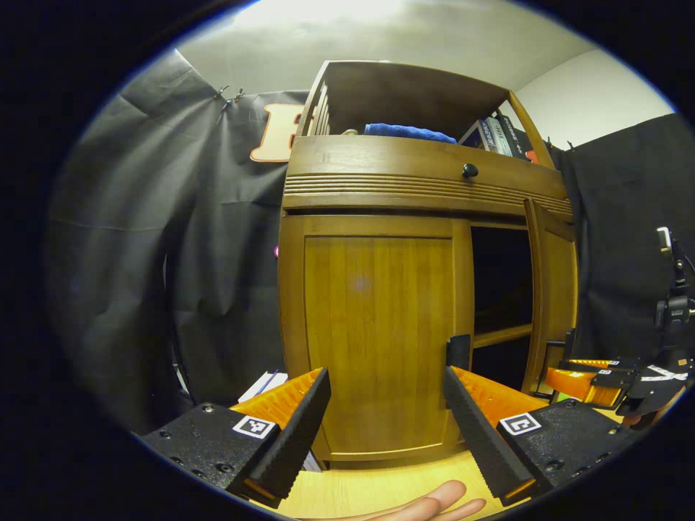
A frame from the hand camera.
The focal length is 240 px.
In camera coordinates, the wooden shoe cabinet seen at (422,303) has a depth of 0.28 metres.
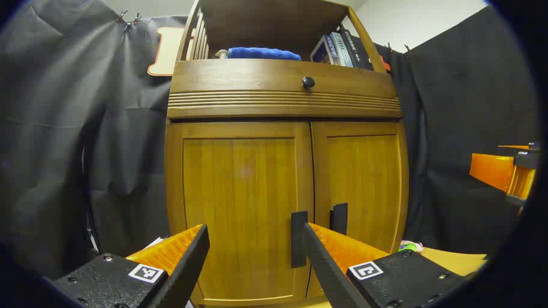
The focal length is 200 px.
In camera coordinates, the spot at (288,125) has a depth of 0.34 metres.
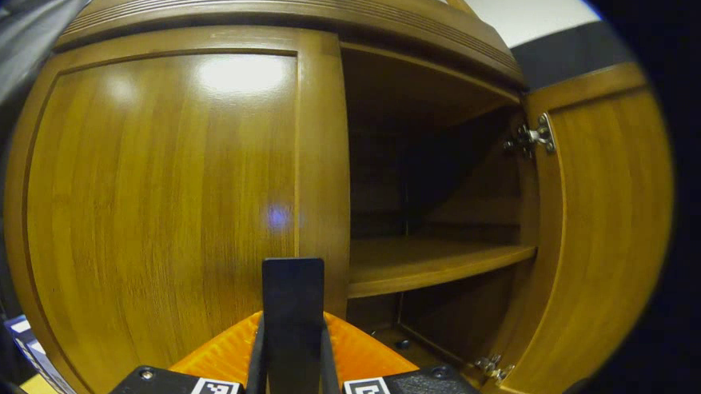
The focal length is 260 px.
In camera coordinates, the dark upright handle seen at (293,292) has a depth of 0.11 metres.
